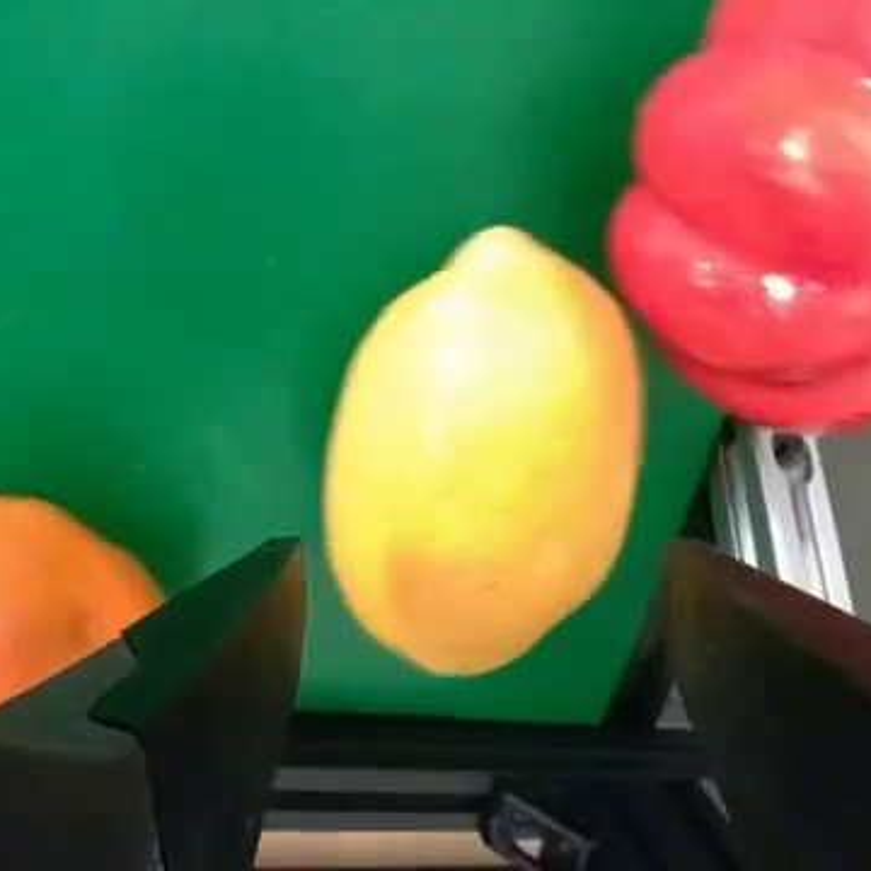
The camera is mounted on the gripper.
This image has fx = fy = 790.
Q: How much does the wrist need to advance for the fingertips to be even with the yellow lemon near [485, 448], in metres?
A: 0.020 m
